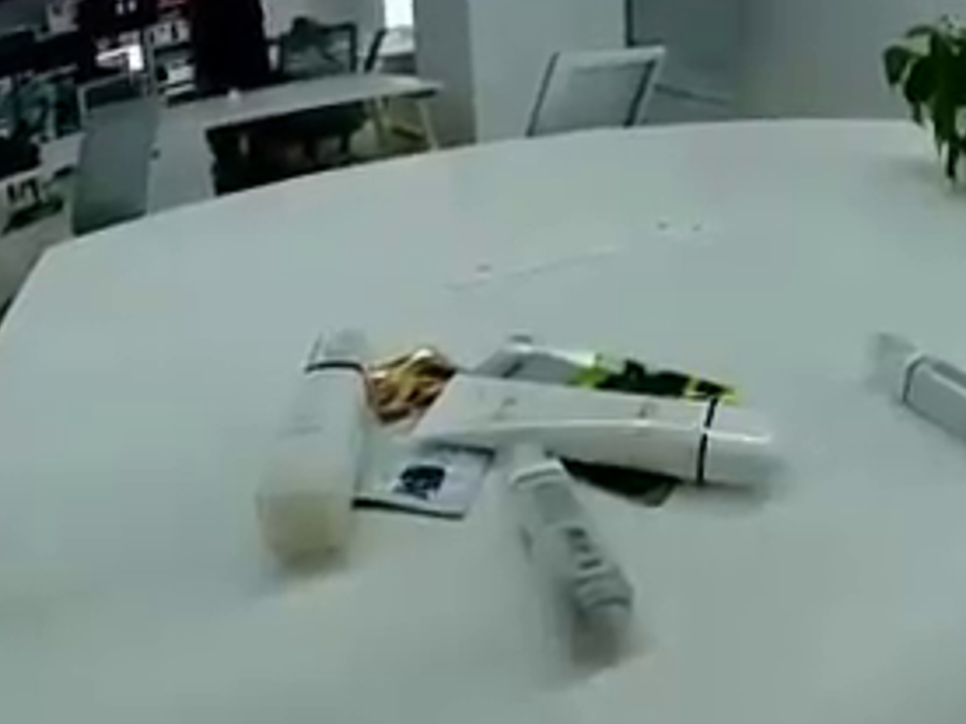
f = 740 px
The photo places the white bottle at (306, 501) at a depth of 32 centimeters.
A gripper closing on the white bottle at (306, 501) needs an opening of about 4 centimeters.
